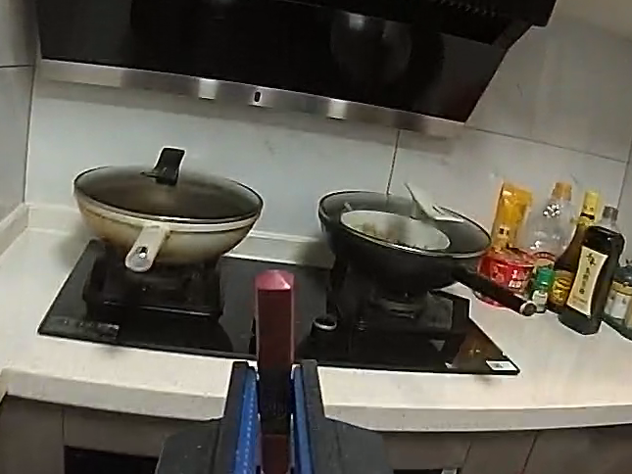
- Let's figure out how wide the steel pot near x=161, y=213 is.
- approximately 6.9 in
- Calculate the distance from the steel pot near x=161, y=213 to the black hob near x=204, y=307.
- approximately 6.8 in
